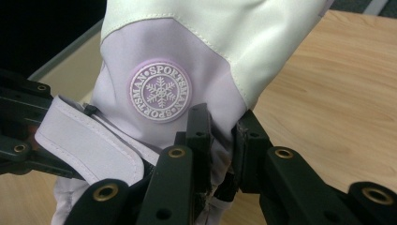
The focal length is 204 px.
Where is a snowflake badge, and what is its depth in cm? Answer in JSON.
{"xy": [160, 92], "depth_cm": 9.0}
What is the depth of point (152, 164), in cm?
9.1
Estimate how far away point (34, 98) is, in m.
0.142
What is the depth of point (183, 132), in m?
0.093
